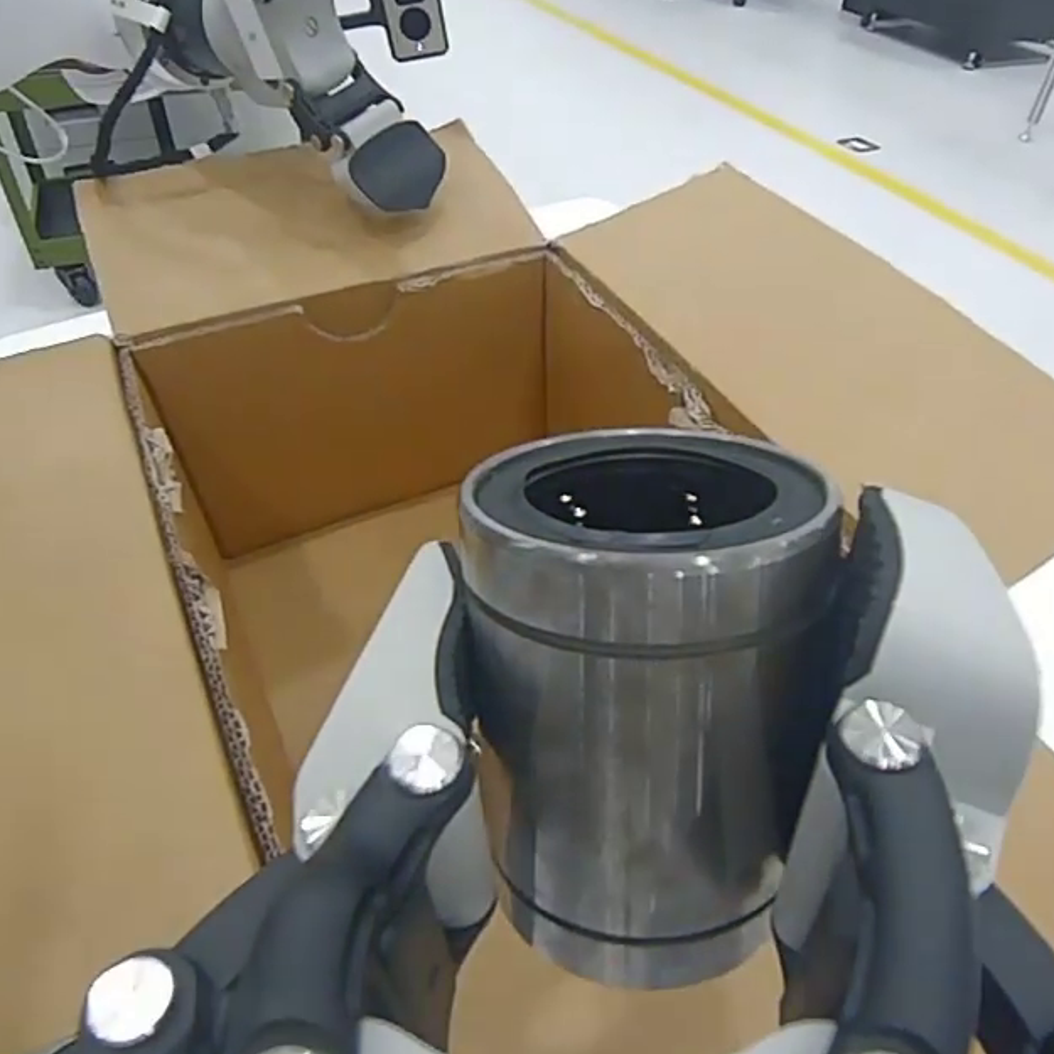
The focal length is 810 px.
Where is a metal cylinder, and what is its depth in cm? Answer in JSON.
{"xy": [651, 584], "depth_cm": 8.6}
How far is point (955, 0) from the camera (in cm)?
350.6
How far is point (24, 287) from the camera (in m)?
1.704
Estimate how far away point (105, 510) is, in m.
0.297
